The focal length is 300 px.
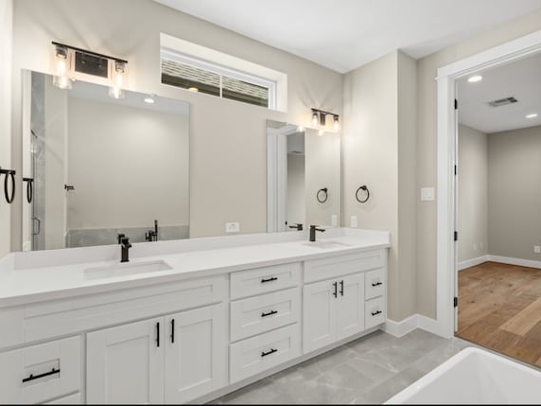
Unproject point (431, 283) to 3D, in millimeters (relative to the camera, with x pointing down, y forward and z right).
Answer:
(728, 2733, 1459)

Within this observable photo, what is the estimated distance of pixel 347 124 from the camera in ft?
10.3

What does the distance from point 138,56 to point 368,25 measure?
67.8 inches

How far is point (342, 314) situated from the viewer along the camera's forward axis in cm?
232

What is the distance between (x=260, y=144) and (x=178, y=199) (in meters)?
0.87

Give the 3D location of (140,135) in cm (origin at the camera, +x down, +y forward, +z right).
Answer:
(-45, 200, -88)

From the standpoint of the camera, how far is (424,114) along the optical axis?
2793mm

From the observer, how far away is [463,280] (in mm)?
4591

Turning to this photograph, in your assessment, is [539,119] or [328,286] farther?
[539,119]

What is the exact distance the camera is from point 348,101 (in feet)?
10.3

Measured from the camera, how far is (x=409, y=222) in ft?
9.07

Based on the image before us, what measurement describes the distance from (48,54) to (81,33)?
237 millimetres

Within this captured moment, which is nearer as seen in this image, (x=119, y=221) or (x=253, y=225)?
(x=119, y=221)

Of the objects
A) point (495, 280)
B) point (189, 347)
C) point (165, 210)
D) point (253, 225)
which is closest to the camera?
point (189, 347)

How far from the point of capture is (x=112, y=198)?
1.90 metres

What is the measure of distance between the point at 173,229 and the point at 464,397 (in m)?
1.83

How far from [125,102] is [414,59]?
2.58m

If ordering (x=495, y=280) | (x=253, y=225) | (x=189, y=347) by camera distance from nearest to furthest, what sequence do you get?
1. (x=189, y=347)
2. (x=253, y=225)
3. (x=495, y=280)

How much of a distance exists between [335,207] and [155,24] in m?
2.20

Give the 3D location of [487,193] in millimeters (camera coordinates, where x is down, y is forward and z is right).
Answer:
(-186, 5949, 4262)

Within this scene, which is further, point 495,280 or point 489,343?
point 495,280

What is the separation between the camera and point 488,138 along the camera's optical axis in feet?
19.6

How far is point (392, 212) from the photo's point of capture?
2688 millimetres
